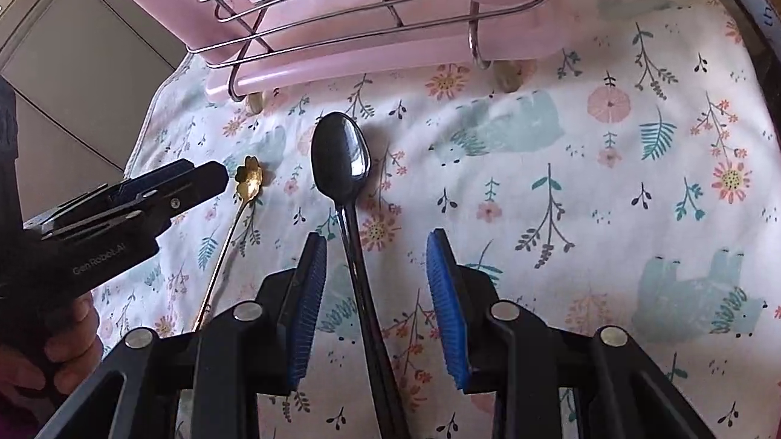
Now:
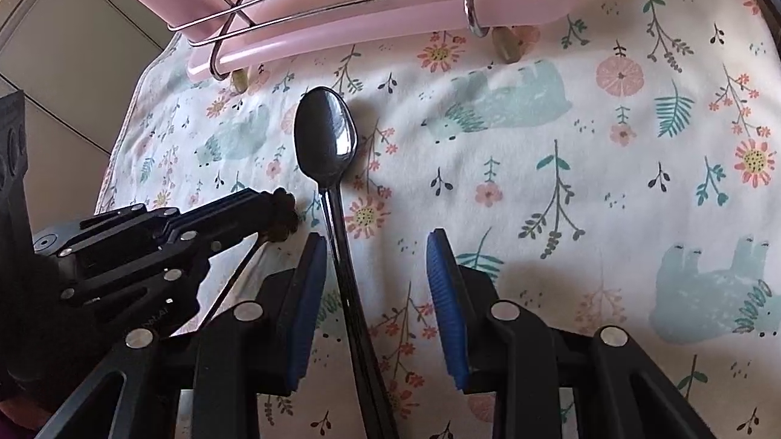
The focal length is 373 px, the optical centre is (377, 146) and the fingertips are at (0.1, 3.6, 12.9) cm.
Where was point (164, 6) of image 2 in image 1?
[185, 30]
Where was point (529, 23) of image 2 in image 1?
[528, 57]
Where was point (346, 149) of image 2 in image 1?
[360, 170]
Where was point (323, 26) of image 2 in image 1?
[337, 56]
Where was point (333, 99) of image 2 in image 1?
[348, 124]
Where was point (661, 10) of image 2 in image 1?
[649, 42]
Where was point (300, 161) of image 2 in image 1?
[317, 180]
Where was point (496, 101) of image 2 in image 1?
[497, 127]
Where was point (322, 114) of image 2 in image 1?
[337, 137]
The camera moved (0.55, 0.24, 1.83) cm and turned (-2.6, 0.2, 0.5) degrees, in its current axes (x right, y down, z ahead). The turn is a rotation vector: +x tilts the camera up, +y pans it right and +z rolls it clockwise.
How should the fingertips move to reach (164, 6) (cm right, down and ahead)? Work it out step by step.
Match in image 1: (185, 30)
Lens distortion: too large to triangulate
Depth by eye ~ 21.1 cm
Right of the camera ~ -14.5 cm
Down from the camera ~ -9.5 cm
Offset = (right, down, depth) - fingertips = (-14.5, -9.5, 21.1) - (0.1, 3.6, 12.9) = (-14.6, -13.1, 8.2) cm
Between the fingers? no
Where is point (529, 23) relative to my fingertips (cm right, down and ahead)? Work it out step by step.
Match in image 1: (528, 57)
Lens distortion: too large to triangulate
Depth by eye ~ 14.6 cm
Right of the camera ~ 6.6 cm
Down from the camera ~ -5.3 cm
Offset = (right, down, depth) - fingertips = (6.6, -5.3, 14.6) - (0.1, 3.6, 12.9) = (6.5, -8.9, 1.7) cm
Between the fingers? no
